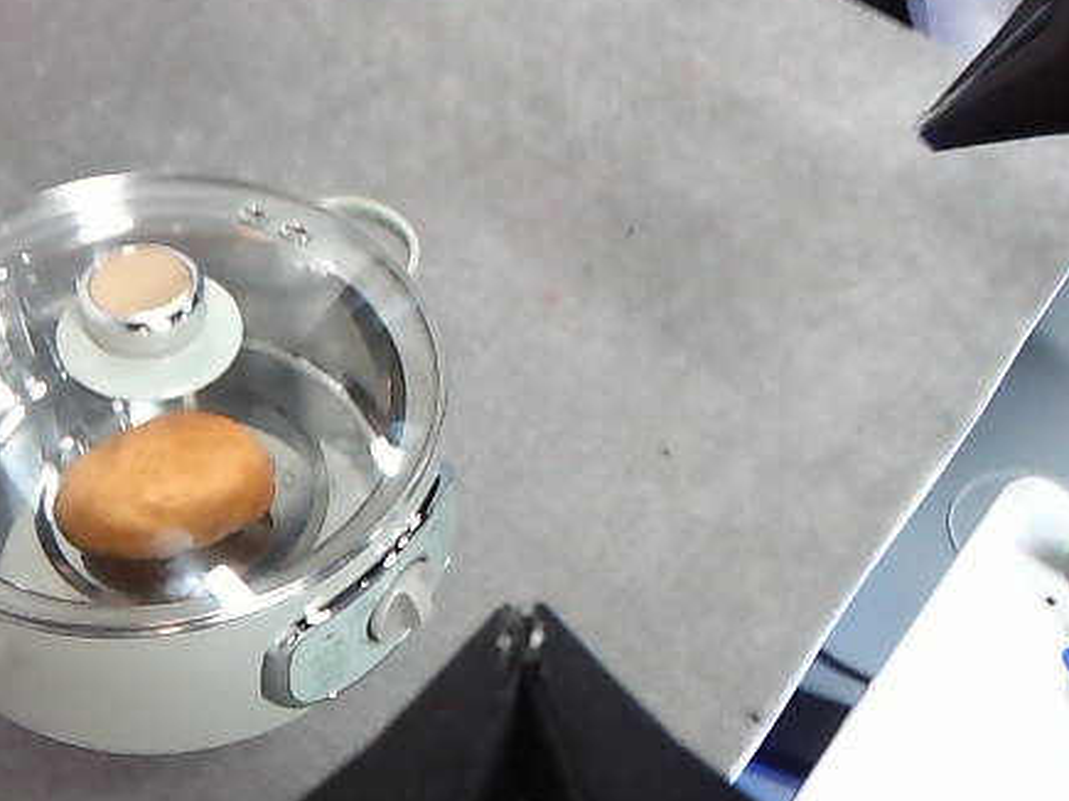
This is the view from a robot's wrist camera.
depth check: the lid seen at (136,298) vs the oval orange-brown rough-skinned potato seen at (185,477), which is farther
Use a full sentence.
In terms of distance to the camera, between the lid seen at (136,298) and the oval orange-brown rough-skinned potato seen at (185,477) the larger belongs to the oval orange-brown rough-skinned potato.
